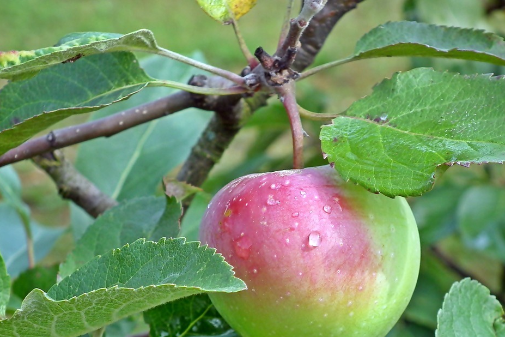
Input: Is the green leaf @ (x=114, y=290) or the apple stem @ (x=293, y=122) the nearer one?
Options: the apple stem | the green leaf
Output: the green leaf
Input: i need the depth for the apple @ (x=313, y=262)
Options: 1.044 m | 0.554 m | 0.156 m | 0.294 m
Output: 0.294 m
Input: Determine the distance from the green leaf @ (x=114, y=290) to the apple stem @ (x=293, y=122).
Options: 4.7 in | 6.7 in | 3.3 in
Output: 3.3 in
